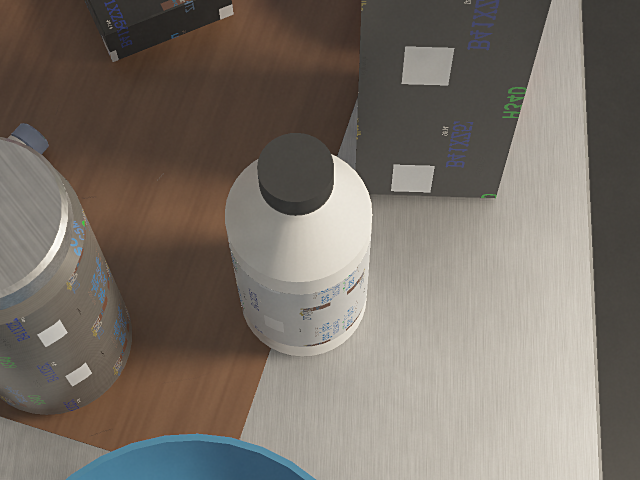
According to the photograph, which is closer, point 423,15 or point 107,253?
point 423,15

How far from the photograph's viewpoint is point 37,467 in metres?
0.597

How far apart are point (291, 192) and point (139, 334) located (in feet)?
0.542

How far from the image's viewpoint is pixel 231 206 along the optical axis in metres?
0.531

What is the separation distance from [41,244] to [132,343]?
0.154m

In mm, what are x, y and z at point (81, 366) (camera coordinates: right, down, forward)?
(-105, 56, 558)

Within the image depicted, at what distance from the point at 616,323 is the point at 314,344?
1.024m

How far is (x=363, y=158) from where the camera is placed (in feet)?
2.005

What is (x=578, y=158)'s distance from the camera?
2.155 ft

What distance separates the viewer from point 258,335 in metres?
0.614

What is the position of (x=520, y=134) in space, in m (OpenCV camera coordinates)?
(0.105, -0.055, 0.663)

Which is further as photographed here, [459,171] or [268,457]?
[459,171]

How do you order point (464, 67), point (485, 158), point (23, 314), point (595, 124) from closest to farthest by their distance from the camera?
1. point (23, 314)
2. point (464, 67)
3. point (485, 158)
4. point (595, 124)

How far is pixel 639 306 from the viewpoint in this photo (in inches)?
61.56

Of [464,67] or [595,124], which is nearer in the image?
[464,67]

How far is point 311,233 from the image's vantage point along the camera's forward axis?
0.510 m

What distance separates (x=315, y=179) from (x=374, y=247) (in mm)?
152

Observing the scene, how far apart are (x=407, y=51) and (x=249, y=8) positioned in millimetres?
195

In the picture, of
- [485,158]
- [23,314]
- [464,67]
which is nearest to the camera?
[23,314]

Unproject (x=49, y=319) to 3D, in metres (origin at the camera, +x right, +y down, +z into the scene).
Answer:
(-0.106, 0.031, 0.499)

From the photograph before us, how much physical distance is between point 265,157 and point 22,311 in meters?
0.110

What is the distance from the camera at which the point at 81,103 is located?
0.671 meters

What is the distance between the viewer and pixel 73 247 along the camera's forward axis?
492 mm
